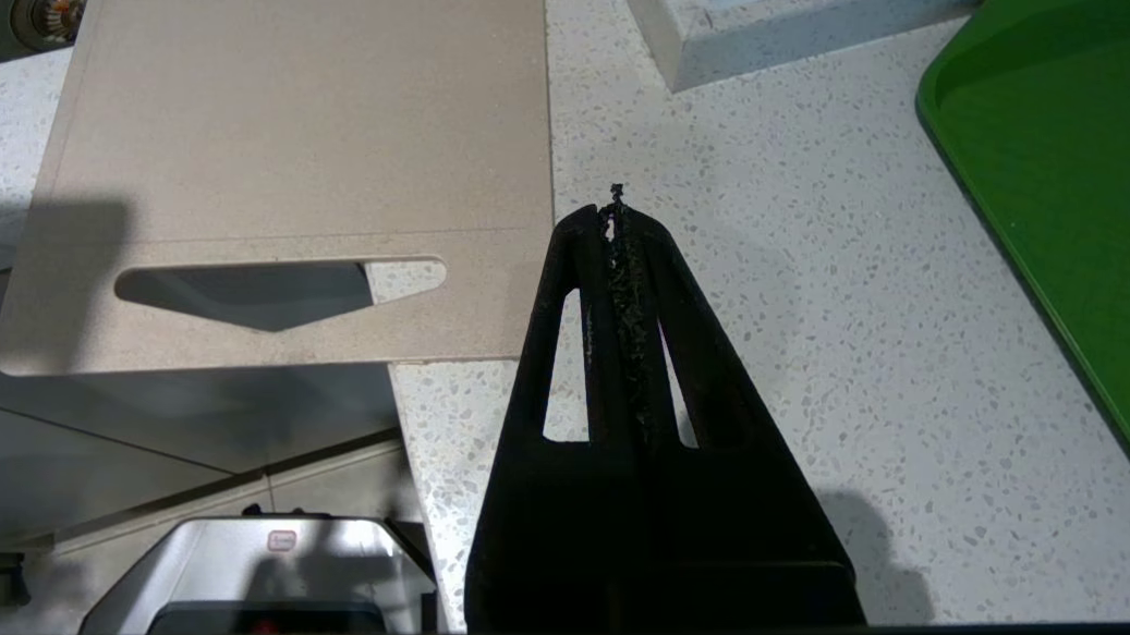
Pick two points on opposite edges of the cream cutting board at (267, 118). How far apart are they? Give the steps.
Actual size ≈ 25.2 cm
Edge pixels: (55, 118), (548, 118)
Apparent size = 548 - 55 = 493 px
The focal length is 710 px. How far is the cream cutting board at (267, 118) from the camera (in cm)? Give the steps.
Depth = focal length * actual size / apparent size = 710 * 25.2 / 493 = 36.3 cm
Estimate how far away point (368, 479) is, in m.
1.178
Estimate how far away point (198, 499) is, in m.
1.150
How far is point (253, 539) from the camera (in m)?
0.878
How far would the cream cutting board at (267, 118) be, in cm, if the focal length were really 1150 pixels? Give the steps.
Depth = focal length * actual size / apparent size = 1150 * 25.2 / 493 = 58.8 cm
